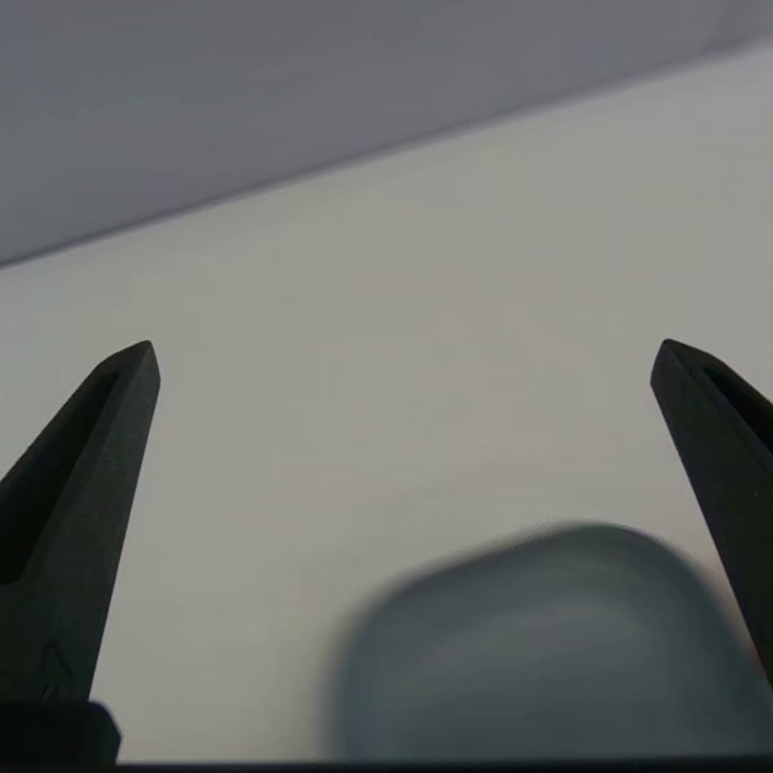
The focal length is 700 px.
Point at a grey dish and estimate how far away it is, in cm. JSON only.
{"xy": [550, 653], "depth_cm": 24.3}
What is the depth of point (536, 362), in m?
0.29
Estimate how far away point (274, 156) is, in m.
0.32
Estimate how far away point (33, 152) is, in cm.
28.5
